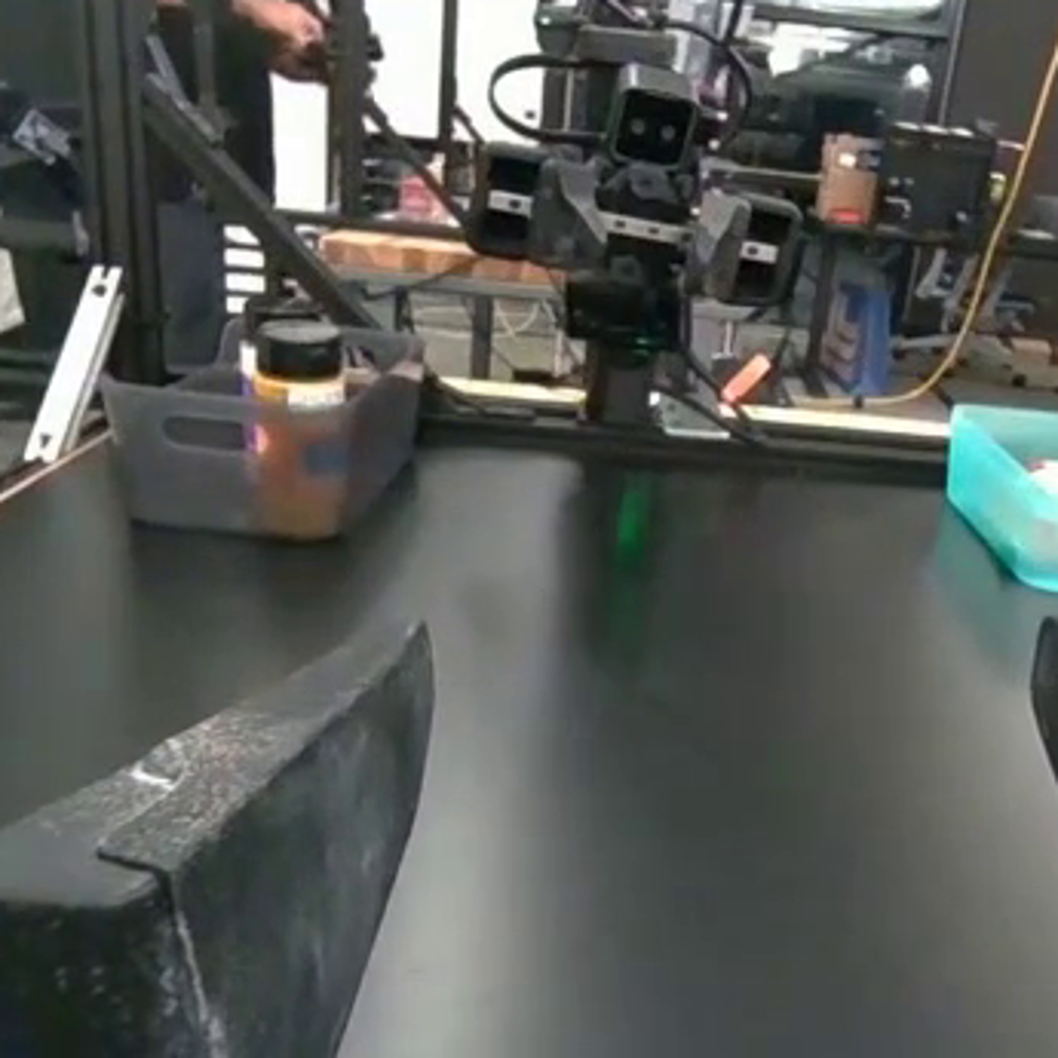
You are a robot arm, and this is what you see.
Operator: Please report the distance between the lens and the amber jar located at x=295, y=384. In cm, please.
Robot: 52.4
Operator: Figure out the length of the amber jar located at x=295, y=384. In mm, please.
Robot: 118
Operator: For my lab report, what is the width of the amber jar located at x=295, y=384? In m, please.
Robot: 0.045
